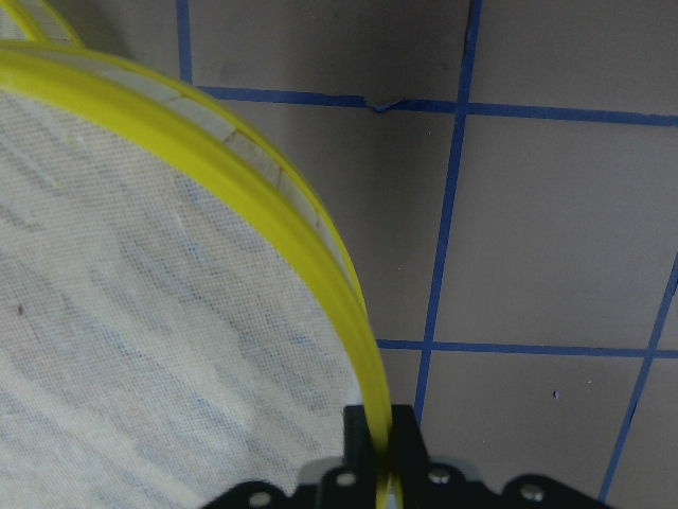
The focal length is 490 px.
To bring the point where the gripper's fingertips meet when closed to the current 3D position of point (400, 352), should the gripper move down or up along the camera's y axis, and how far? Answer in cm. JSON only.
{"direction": "down", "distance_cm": 4.6}

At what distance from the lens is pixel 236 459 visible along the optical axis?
18.8 centimetres

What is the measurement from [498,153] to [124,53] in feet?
1.092

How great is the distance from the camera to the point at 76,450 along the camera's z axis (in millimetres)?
191

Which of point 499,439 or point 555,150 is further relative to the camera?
point 499,439

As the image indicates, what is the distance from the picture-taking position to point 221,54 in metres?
0.408

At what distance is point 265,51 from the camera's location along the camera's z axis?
408 mm

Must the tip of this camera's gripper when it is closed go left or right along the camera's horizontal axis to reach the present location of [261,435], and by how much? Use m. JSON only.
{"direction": "left", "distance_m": 0.042}

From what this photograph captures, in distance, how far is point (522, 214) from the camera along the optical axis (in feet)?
1.521

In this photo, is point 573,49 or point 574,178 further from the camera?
point 574,178

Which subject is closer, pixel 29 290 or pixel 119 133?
pixel 119 133

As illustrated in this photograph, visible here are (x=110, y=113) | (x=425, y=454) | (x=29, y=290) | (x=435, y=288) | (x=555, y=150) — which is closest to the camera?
(x=110, y=113)

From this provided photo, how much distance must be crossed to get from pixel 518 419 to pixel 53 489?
1.572ft

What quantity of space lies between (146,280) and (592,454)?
1.912 feet

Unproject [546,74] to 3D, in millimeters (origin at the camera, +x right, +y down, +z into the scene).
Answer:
(173, -152, 420)

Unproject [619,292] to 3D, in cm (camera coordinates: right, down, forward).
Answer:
(27.7, 4.1, 49.5)

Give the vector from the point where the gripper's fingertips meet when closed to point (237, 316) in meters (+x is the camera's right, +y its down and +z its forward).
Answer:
(-0.046, -0.039, 0.001)

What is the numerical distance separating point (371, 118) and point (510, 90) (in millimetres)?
122

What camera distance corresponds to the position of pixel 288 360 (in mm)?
163

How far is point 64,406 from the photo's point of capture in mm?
186

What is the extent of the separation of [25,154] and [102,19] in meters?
0.313

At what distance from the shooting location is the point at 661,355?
523 millimetres

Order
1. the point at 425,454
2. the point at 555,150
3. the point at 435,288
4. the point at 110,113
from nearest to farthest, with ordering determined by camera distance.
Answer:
the point at 110,113, the point at 425,454, the point at 555,150, the point at 435,288

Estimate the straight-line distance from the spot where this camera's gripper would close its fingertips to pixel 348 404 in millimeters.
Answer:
14

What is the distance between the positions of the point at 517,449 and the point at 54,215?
0.552 meters

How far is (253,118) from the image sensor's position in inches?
16.79

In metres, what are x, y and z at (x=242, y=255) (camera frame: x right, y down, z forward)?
(-0.031, 0.001, 0.146)
